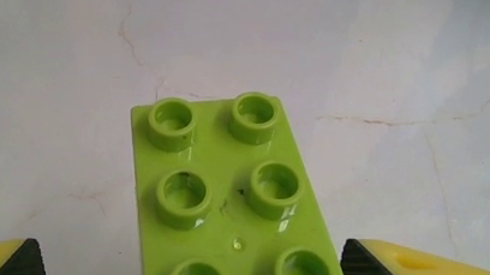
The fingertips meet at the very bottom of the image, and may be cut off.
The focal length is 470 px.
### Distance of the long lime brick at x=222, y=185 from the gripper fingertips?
Close to 22 millimeters.

